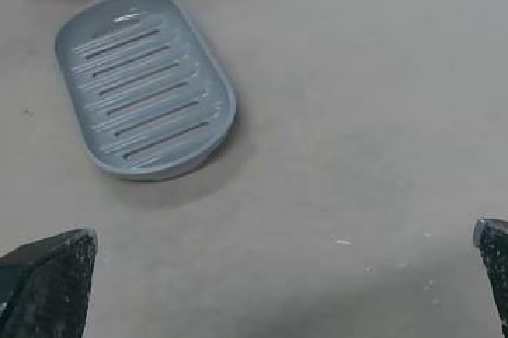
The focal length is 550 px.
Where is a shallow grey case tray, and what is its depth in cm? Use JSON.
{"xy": [152, 97], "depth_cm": 19.9}
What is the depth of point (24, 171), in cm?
18.8
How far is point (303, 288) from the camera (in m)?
0.15
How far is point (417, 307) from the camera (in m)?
0.14
